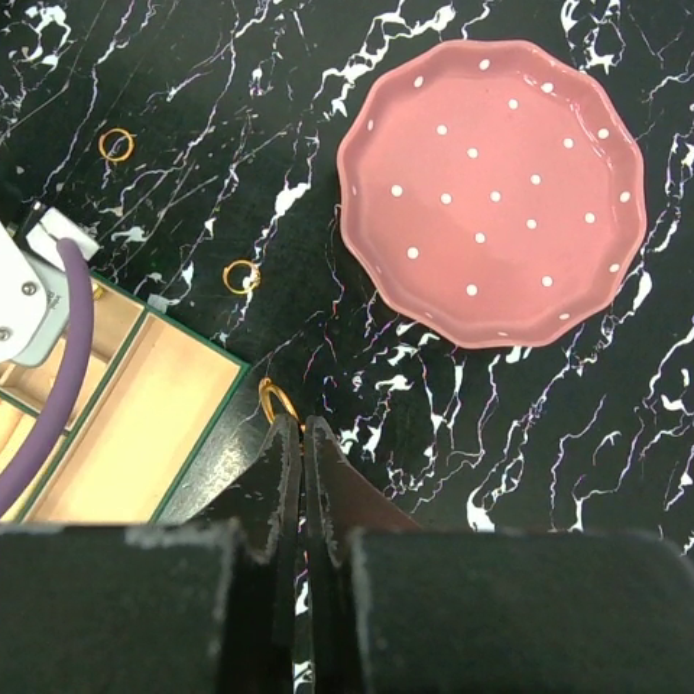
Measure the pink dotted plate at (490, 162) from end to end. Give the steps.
Actual span ≈ 19.1 cm
Opposite edges: (357, 117), (625, 267)
Span in pixels = sqrt((625 - 357)^2 + (267 - 117)^2) = 307 px
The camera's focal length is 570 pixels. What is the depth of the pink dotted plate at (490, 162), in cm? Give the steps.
Distance from the camera = focal length * actual span / span in pixels = 570 * 19.1 / 307 = 35.5 cm
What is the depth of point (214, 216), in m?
0.359
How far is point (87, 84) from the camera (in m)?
0.358
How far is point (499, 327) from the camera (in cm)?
35.4
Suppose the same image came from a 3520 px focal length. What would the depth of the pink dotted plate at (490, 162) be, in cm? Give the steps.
Distance from the camera = focal length * actual span / span in pixels = 3520 * 19.1 / 307 = 219.0 cm
